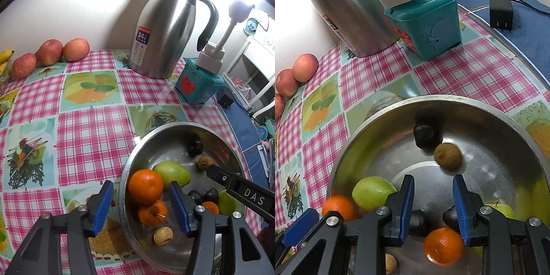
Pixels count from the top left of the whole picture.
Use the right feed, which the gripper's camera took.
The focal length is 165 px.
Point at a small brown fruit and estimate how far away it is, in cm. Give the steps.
Location: (447, 155)
Endpoints: (439, 166), (458, 147)
Size in the image = sqrt((458 - 439)**2 + (166 - 147)**2) = 27 px
Actual size ~ 2.5 cm
Distance from the camera = focal length * actual size / size in the image = 165 * 2.5 / 27 = 15.3 cm
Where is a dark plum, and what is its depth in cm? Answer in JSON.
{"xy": [424, 135], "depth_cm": 16.1}
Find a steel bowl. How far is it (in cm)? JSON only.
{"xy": [504, 159], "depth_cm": 14.5}
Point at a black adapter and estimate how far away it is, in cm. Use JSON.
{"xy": [501, 15], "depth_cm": 18.1}
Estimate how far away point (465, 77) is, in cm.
19.1
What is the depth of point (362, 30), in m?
0.208
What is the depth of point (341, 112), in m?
0.228
